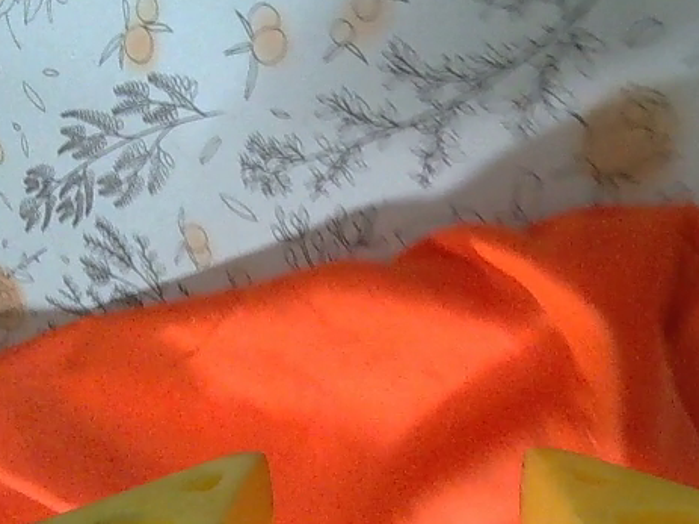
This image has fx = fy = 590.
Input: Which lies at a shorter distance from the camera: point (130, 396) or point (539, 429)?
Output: point (539, 429)
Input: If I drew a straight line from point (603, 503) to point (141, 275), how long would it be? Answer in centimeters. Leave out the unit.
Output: 17.4
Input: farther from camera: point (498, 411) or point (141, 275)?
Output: point (141, 275)
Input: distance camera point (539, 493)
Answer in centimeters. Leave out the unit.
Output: 8.2
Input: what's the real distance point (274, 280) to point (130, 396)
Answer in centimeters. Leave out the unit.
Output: 8.4
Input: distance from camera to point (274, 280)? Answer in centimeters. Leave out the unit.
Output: 16.2
